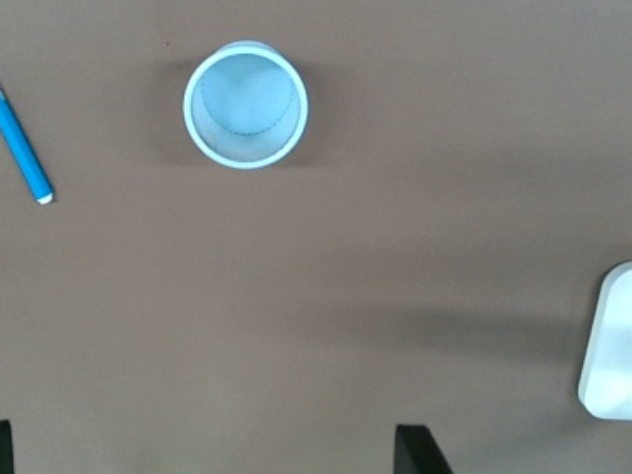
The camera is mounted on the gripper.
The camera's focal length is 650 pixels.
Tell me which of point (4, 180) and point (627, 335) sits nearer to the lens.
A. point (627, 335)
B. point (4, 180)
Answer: B.
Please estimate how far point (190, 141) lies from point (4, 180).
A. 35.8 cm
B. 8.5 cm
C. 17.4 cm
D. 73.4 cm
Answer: C.
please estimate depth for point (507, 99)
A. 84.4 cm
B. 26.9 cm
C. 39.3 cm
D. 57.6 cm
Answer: D.
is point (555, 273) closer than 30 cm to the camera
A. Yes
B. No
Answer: B.
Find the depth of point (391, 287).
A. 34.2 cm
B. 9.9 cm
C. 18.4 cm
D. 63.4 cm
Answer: D.
